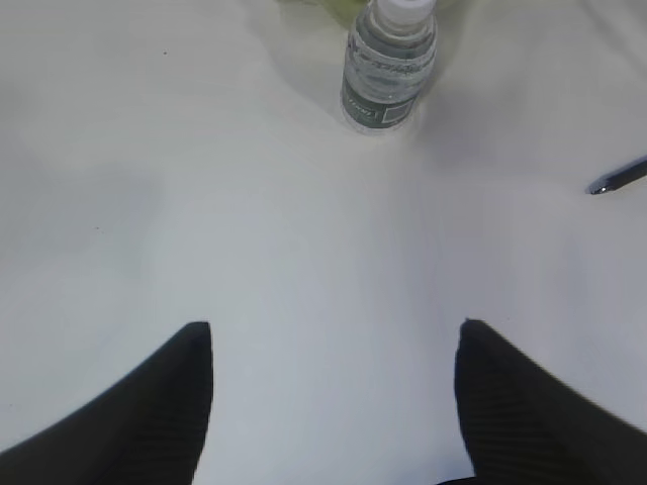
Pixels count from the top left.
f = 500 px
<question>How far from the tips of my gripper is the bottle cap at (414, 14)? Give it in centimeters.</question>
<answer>20.8</answer>
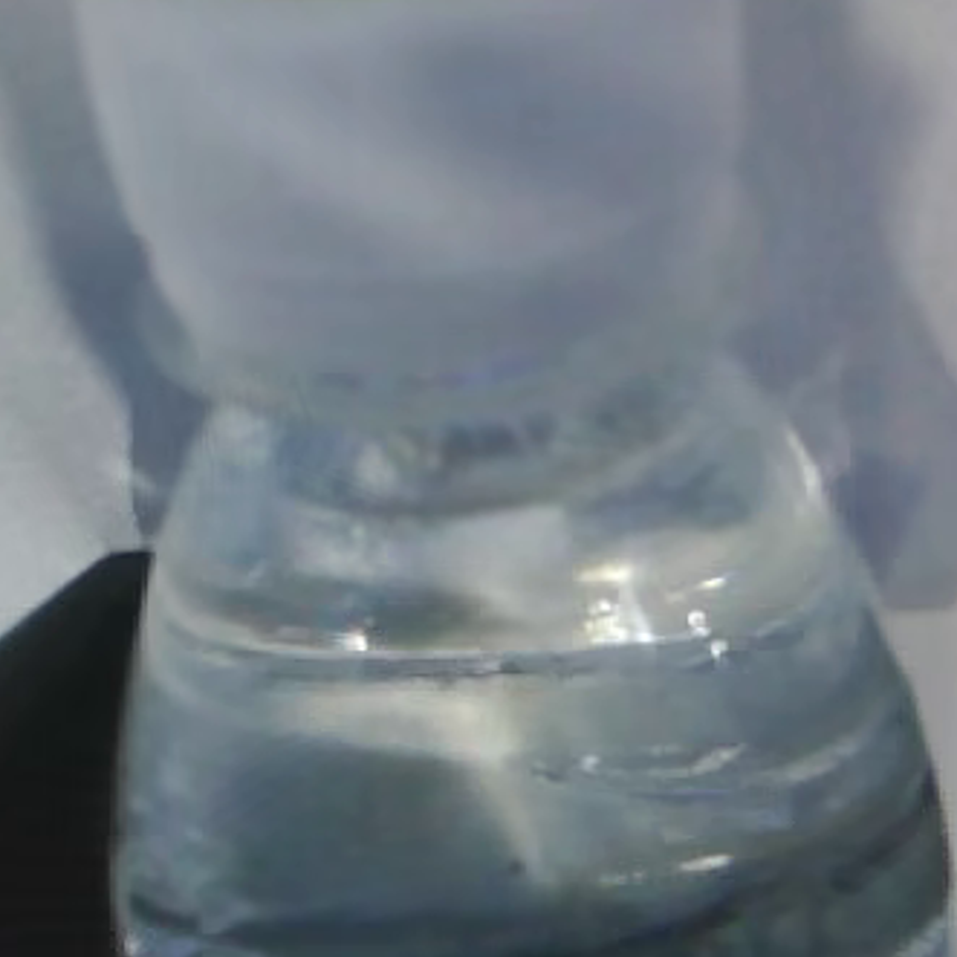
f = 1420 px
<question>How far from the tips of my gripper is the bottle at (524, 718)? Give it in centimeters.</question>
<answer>1.9</answer>
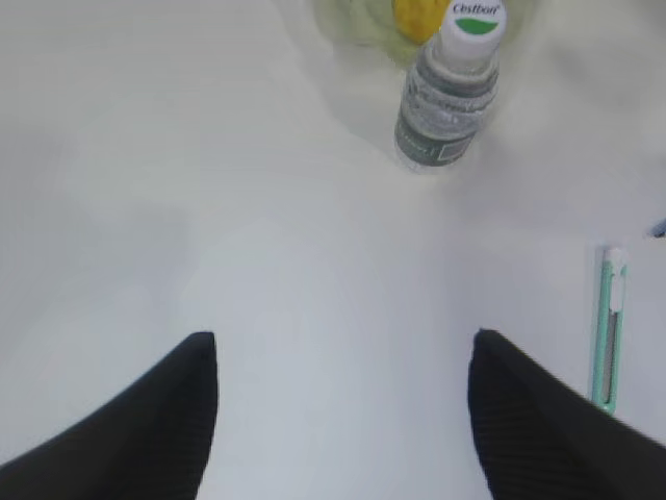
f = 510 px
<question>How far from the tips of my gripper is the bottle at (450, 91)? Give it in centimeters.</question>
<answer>23.3</answer>
